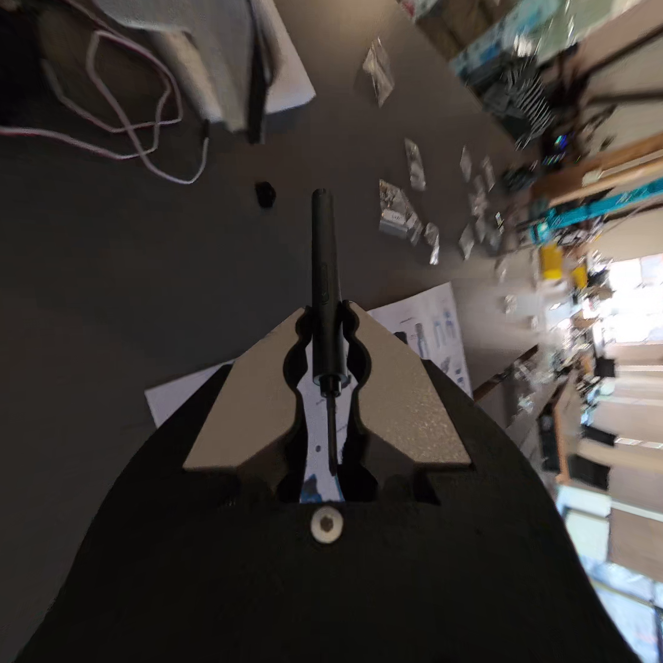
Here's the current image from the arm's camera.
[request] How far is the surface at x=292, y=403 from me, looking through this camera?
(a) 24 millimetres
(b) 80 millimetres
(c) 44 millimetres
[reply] (b) 80 millimetres
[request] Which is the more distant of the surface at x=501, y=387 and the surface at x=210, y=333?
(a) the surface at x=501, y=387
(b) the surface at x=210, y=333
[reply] (a) the surface at x=501, y=387
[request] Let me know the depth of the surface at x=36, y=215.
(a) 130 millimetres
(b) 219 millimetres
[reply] (a) 130 millimetres
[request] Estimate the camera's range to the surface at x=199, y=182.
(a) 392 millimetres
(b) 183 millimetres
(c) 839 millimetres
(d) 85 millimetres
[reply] (b) 183 millimetres
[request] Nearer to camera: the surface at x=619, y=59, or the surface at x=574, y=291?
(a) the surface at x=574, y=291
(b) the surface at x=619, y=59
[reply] (a) the surface at x=574, y=291
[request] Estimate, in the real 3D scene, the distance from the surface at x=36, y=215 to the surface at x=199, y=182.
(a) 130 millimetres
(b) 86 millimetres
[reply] (b) 86 millimetres
